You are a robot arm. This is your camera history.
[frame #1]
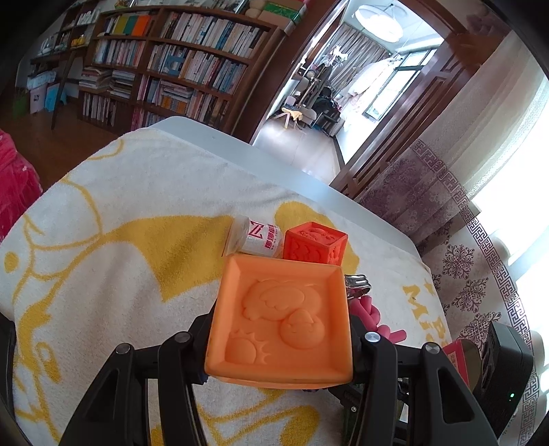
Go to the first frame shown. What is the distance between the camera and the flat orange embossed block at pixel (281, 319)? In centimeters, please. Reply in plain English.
Approximately 7.9 cm.

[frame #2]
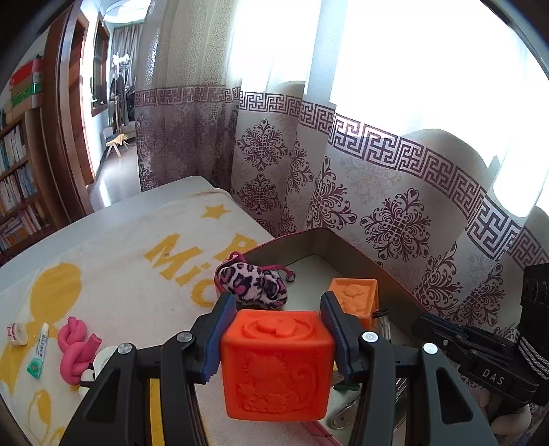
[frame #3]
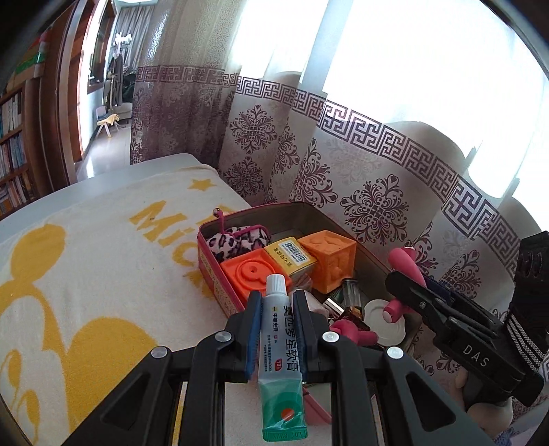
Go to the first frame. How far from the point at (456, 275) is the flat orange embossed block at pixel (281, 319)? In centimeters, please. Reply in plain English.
Looks like 76.0 cm.

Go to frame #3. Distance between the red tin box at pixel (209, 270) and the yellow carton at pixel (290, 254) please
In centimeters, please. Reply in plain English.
roughly 8.9 cm

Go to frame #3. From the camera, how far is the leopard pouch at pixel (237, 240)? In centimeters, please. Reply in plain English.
About 24.9 cm.

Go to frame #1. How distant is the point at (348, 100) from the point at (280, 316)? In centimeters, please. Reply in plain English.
Around 375.5 cm, point to point.

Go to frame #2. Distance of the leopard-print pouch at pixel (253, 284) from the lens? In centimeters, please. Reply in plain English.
20.7 cm from the camera.

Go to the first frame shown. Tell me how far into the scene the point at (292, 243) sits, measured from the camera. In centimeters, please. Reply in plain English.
I'd say 22.1 cm.

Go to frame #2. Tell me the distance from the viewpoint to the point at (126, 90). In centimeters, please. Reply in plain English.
I'd estimate 223.1 cm.

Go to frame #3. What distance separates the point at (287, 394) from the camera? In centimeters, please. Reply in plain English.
About 8.7 cm from the camera.

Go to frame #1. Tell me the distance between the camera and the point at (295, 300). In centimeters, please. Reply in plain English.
Looks like 8.4 cm.

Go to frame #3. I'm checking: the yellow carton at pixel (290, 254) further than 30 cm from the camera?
no

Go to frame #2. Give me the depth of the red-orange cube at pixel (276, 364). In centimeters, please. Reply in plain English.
About 8.2 cm from the camera.

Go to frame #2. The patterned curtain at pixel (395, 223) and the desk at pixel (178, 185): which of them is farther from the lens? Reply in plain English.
The desk is the more distant one.

